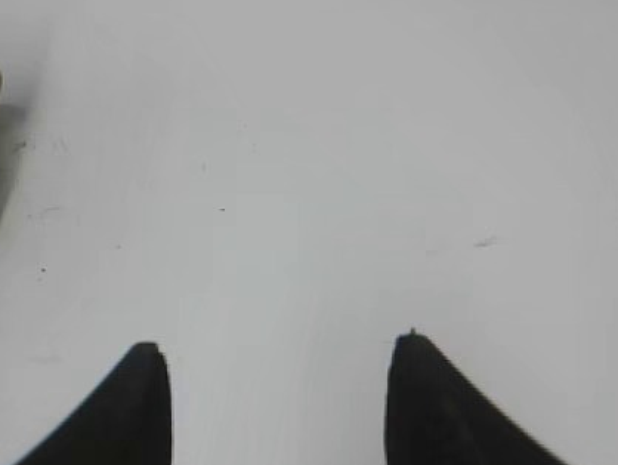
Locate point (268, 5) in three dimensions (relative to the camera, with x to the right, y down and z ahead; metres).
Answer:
(-0.029, -0.159, 0.513)

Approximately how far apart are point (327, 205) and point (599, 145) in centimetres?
16.9

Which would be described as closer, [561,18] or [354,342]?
[354,342]

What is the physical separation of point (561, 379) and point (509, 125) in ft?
0.546

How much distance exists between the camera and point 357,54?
487 millimetres

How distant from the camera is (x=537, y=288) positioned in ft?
1.274

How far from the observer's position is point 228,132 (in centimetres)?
44.9

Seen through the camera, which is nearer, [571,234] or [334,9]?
[571,234]

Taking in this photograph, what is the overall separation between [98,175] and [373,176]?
163 millimetres

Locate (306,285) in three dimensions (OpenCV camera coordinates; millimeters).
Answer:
(-1, 28, 389)

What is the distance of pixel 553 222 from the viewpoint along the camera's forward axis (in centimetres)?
41.2

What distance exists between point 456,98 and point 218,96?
0.151 m

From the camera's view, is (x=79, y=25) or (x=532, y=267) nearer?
(x=532, y=267)

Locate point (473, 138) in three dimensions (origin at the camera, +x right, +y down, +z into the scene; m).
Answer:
(0.100, -0.057, 0.447)

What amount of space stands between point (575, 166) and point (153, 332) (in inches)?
10.30

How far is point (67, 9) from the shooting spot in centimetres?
50.7

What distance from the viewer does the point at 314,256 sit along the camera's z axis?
399 mm

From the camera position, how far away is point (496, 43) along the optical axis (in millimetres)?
493

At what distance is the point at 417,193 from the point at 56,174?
0.213m

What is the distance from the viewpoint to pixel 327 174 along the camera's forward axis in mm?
431

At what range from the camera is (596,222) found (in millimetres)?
412
